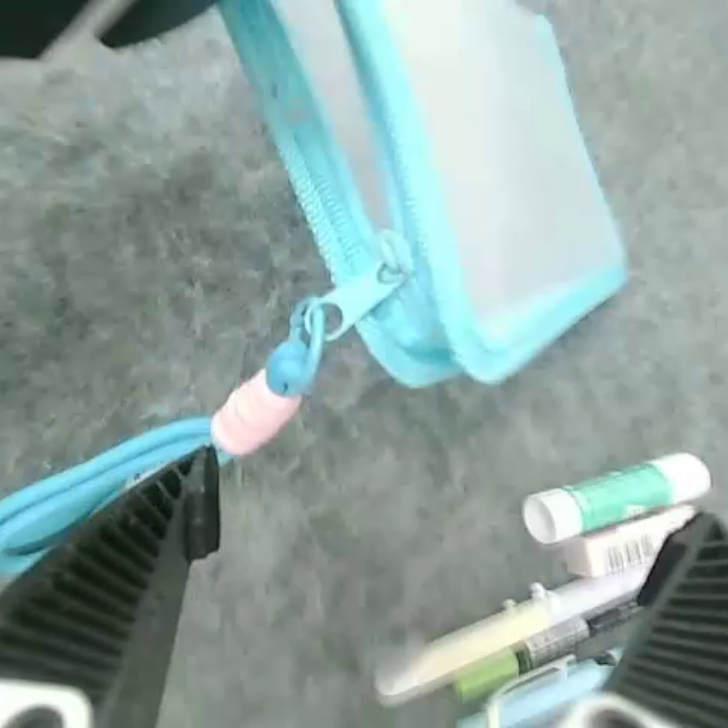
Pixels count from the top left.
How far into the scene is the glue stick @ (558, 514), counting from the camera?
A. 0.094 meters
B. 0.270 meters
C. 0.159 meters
B
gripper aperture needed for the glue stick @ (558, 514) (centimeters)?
1.9 centimeters.
